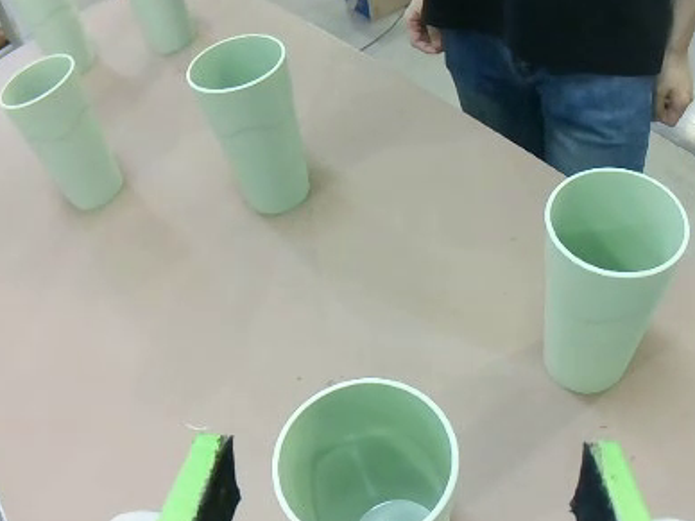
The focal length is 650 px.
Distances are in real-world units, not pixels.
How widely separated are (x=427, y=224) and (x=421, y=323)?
0.11 meters

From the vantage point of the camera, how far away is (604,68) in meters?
0.72

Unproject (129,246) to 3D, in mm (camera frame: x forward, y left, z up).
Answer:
(644, 227, 15)

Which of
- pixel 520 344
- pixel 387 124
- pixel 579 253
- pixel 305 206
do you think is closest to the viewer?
pixel 579 253

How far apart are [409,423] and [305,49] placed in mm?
619

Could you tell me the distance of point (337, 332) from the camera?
53.6 centimetres

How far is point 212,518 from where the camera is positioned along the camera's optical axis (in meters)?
0.11

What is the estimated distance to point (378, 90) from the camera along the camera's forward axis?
29.03 inches

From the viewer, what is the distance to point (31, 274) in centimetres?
64.5

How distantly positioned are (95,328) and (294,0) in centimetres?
253.3

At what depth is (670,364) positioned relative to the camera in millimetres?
461

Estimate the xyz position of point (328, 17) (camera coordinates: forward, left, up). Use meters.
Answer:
(2.632, 0.085, 1.049)

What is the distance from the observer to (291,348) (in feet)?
1.75

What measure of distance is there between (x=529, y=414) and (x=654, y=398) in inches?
3.93

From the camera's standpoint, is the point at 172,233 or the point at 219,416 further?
the point at 172,233

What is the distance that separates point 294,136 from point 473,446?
316mm

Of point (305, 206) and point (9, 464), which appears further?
point (305, 206)

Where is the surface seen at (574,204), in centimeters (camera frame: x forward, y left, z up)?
(39.4, -14.5, 3.6)

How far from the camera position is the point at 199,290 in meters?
0.59

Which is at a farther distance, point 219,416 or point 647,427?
point 219,416

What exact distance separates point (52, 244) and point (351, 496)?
0.47 metres

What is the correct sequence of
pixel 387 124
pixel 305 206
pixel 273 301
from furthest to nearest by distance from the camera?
pixel 387 124 > pixel 305 206 > pixel 273 301

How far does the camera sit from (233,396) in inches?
20.20
